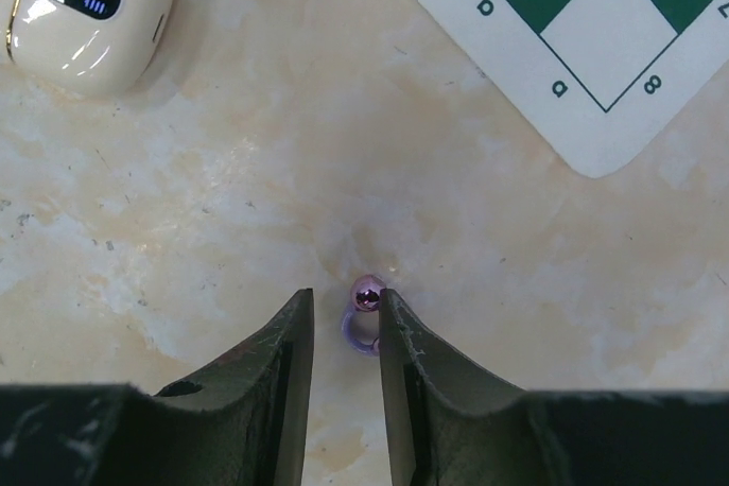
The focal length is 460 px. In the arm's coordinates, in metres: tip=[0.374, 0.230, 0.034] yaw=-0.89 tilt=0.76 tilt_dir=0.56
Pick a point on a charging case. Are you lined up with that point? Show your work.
Charging case: at (75, 28)
Spot straight below the gripper: (342, 288)
Gap right in the image: about -0.074 m
Gap up in the image: about 0.078 m
Image right, in the arm's axes = (cos(yaw), sin(yaw)) = (cos(-0.89), sin(-0.89)) = (0.629, -0.777)
Image up, in the arm's axes = (-sin(yaw), cos(yaw)) = (0.777, 0.629)
Move = gap right * image right + gap up * image up = -0.074 * (0.629, -0.777) + 0.078 * (0.777, 0.629) = (0.014, 0.107) m
Target = tip + move = (0.374, 0.230) + (0.014, 0.107) = (0.388, 0.337) m
Length of the move = sqrt(0.014^2 + 0.107^2) = 0.108 m
Lined up (within 0.02 m)? 0.108 >= 0.02, so no
